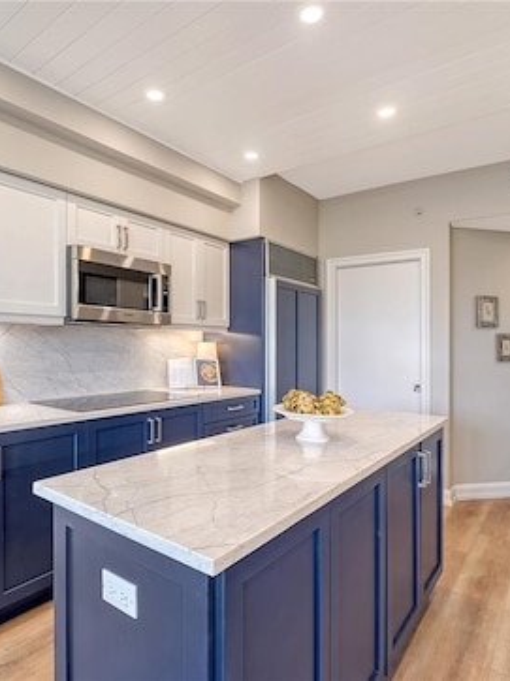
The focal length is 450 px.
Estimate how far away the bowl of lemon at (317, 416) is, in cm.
185.7
